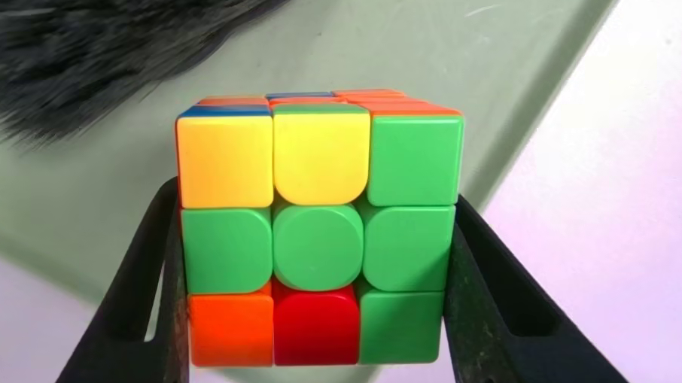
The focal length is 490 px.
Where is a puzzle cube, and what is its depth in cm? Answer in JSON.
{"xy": [318, 236], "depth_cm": 10.6}
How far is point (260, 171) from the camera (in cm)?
10.2
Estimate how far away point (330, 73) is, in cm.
20.9
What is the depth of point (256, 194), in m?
0.104
